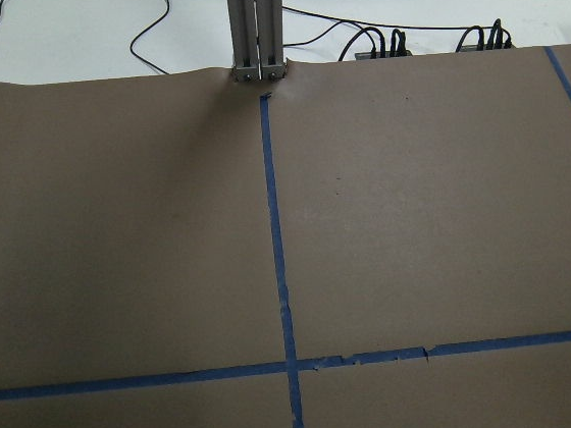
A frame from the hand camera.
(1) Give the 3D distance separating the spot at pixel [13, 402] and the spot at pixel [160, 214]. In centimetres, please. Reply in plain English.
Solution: The estimated distance from the spot at pixel [160, 214] to the spot at pixel [13, 402] is 22.5 centimetres.
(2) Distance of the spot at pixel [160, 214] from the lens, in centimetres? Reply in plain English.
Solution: The camera sees the spot at pixel [160, 214] at a depth of 52.7 centimetres.
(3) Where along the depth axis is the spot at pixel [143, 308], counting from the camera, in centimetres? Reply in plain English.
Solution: Relative to the camera, the spot at pixel [143, 308] sits at a depth of 47.1 centimetres.
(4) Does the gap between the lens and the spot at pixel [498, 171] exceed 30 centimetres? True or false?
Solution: True.
